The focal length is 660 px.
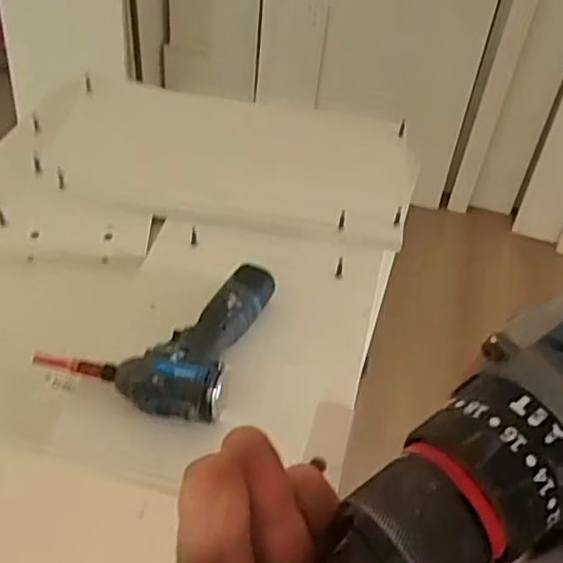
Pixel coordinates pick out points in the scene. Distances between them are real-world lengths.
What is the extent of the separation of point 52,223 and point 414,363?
1567 millimetres

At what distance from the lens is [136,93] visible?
46.49 inches

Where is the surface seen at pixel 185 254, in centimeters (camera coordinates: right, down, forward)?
(-12.3, -3.5, 85.1)

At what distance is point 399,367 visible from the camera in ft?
7.16

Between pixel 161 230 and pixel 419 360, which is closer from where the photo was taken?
pixel 161 230

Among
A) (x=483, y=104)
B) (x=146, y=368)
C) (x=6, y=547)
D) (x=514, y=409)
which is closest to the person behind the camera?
(x=514, y=409)

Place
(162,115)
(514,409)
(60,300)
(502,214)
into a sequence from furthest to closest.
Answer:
(502,214) > (162,115) > (60,300) > (514,409)

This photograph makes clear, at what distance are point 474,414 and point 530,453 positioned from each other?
0.064ft

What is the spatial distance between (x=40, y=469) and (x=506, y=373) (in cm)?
34.6

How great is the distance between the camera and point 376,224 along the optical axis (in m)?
0.84

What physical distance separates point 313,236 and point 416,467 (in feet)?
2.27

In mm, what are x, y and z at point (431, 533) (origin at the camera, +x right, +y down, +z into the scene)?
(40, 68, 178)

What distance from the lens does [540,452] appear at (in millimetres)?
190

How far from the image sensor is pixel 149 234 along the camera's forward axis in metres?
0.86

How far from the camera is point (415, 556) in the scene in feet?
0.58

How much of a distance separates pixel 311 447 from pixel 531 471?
5.04 inches

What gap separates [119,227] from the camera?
860mm

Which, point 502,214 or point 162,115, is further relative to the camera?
point 502,214

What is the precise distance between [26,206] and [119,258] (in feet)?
0.47

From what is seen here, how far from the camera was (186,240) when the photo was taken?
852 millimetres

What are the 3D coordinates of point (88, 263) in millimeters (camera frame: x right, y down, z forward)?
(-243, -23, 845)

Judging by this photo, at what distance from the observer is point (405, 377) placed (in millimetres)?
2200
